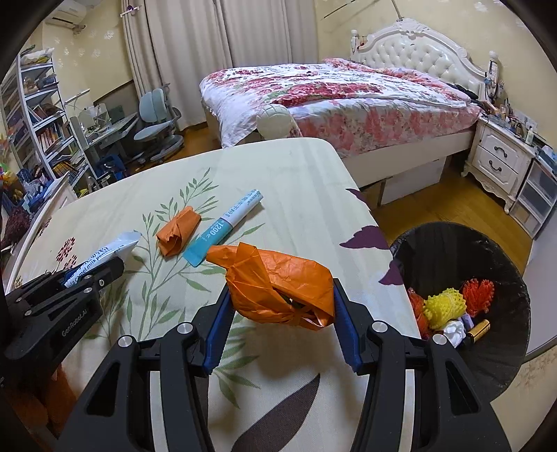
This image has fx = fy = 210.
Input: What is the real-world size of the orange bag located at (273, 288) at its longest?
Output: 2.1 in
Input: How far away does the orange bag located at (273, 288) sit from the point where this was shot?
Output: 3.8 in
